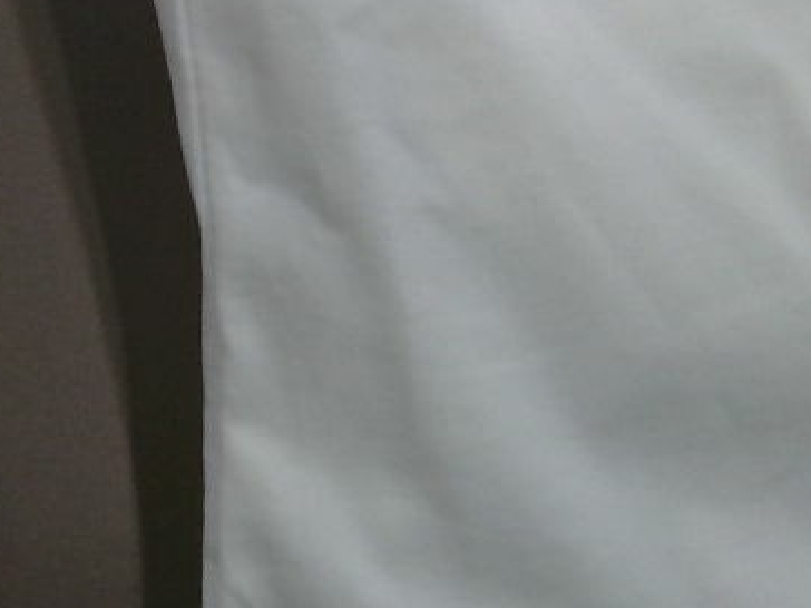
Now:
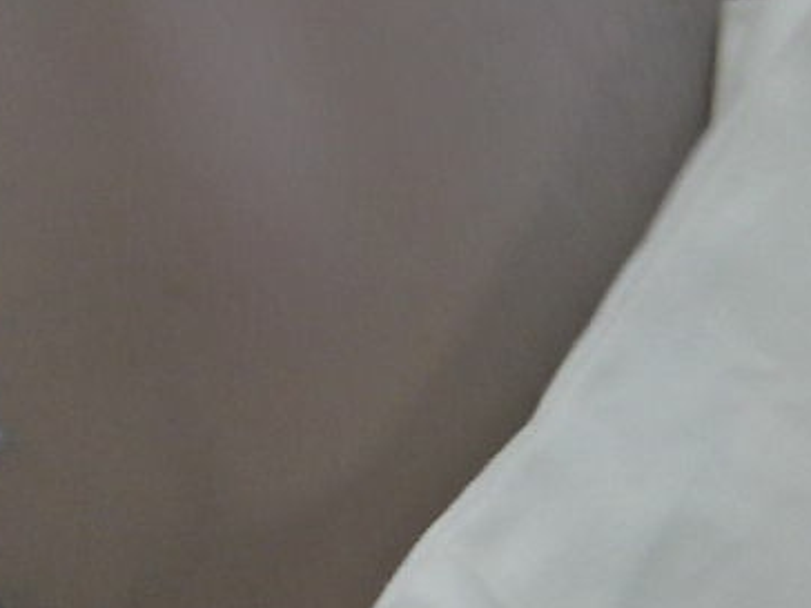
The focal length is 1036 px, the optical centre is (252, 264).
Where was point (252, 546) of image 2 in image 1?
out of view
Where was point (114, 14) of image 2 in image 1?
out of view
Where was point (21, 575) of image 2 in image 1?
out of view
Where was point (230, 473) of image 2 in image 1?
out of view
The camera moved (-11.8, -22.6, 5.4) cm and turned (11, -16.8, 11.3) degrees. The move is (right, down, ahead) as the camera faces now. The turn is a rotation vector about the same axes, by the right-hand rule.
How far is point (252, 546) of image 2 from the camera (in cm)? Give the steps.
Match in image 1: out of view, so can't triangulate
Estimated depth ~ 21.8 cm
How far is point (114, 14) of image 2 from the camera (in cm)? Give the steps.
Match in image 1: out of view, so can't triangulate
Estimated depth ~ 27.6 cm
